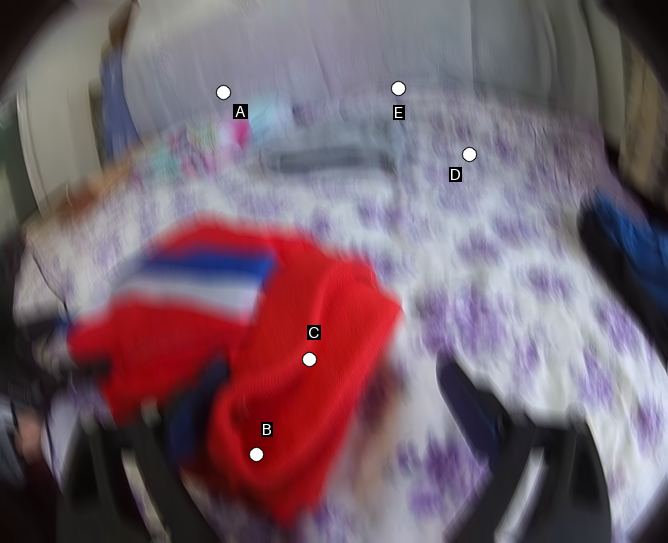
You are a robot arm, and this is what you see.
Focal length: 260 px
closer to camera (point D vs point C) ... point C
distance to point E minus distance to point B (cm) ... 48
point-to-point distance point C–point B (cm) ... 4
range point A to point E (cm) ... 65
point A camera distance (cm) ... 71
